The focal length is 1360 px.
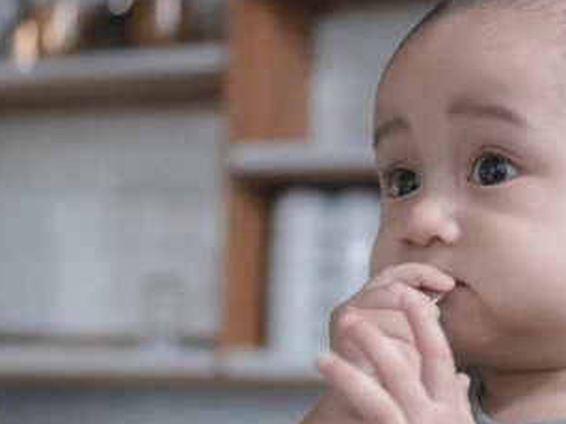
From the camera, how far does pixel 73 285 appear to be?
9.52 ft

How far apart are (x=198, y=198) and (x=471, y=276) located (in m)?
2.23

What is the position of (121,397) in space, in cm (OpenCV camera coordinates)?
(-32, 38, 281)

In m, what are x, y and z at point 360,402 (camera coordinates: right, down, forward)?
(0.03, 0.07, 0.47)

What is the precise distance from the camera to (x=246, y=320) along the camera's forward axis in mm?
2339

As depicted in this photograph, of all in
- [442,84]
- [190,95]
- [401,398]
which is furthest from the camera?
[190,95]

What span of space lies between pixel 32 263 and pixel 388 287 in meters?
2.51

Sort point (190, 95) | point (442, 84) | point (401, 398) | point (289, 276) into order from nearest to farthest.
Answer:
point (401, 398)
point (442, 84)
point (289, 276)
point (190, 95)

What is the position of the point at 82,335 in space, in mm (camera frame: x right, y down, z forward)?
(-406, 255, 2855)

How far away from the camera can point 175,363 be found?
2.35 meters

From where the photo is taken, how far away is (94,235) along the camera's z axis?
2.89 m

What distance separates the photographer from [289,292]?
227 centimetres

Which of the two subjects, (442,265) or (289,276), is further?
(289,276)

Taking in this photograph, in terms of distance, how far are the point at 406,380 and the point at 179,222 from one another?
2311 millimetres

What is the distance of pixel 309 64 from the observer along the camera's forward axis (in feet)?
8.53

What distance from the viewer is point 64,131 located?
2953mm

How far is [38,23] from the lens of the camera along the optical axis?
2718 millimetres

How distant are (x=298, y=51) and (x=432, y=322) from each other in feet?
6.86

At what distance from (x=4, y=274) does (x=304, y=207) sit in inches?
38.2

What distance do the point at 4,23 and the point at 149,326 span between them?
2.47ft

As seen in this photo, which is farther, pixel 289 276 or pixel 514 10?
pixel 289 276

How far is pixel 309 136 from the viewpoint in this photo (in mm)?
2569

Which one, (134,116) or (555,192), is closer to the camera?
(555,192)
